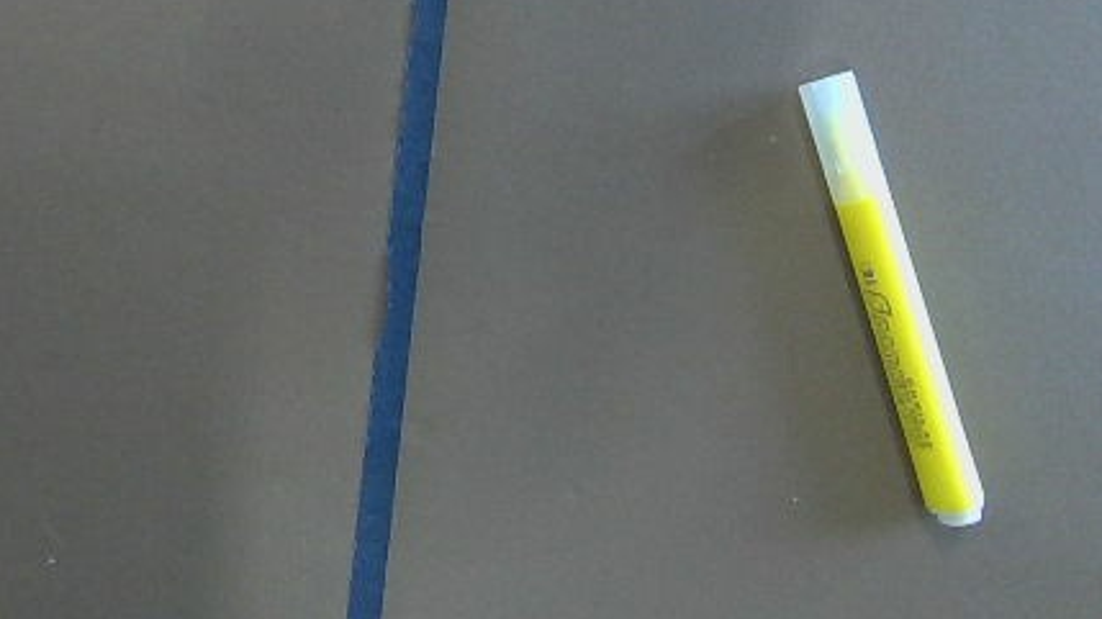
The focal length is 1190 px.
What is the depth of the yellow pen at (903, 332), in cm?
33.4
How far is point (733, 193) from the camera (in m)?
0.341
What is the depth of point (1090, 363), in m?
0.341
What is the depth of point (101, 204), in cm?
34.4
